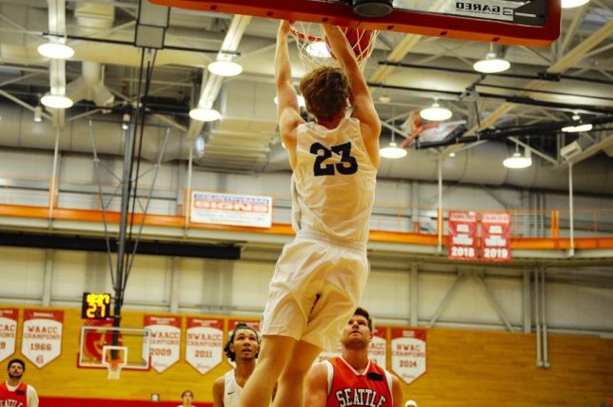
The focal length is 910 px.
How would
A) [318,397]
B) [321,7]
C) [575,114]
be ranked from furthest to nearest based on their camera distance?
1. [575,114]
2. [318,397]
3. [321,7]

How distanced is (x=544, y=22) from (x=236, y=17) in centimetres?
1331

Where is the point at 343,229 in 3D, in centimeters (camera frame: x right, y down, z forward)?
(18, 13, 444)

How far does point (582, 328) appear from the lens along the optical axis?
29582 millimetres

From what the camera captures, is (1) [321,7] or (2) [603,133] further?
(2) [603,133]

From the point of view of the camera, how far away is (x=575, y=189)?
98.8 ft

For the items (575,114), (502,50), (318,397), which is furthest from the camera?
(575,114)

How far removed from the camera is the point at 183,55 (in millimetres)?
20365

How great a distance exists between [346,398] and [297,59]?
14920 millimetres

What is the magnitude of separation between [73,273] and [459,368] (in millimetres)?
11668

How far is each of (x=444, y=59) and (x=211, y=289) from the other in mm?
10053

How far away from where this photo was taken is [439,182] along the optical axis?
2754 cm

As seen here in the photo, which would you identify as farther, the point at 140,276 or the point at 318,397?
the point at 140,276

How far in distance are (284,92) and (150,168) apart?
75.9ft

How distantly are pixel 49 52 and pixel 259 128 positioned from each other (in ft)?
24.3

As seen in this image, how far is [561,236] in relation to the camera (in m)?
30.4

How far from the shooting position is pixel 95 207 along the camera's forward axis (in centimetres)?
2749

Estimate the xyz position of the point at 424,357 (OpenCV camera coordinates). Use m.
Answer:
(3.39, 4.42, 26.22)

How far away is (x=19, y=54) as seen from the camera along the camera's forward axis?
21252mm

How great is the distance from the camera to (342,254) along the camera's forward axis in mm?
4389

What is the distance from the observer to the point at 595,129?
2341 centimetres

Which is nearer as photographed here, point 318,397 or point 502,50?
point 318,397

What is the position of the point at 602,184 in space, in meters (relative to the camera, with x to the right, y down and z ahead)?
(9.71, -0.62, 30.01)
